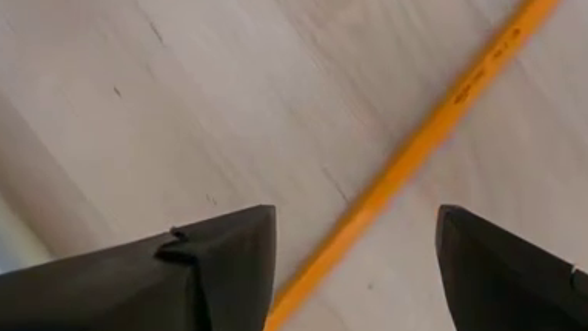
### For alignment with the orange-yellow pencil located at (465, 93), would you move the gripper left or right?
right

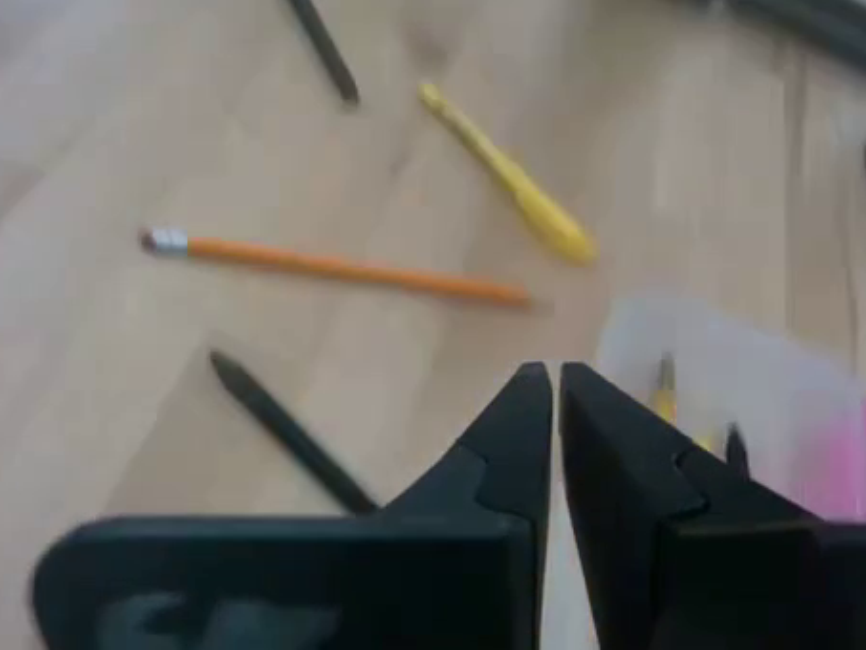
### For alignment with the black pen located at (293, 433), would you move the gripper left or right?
left

